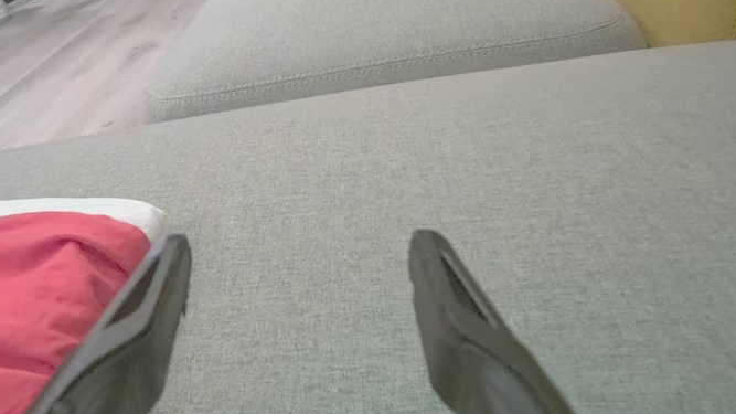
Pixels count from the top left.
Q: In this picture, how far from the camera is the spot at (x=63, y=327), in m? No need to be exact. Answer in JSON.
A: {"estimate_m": 0.18}
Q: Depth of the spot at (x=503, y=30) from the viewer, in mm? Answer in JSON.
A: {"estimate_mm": 583}
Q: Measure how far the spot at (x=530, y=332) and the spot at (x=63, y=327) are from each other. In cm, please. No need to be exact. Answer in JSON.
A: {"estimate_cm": 16}
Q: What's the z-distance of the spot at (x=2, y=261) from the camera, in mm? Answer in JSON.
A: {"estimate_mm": 202}
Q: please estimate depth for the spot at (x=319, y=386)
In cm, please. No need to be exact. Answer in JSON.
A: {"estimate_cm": 19}
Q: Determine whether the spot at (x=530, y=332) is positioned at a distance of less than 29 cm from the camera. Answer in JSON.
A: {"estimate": true}
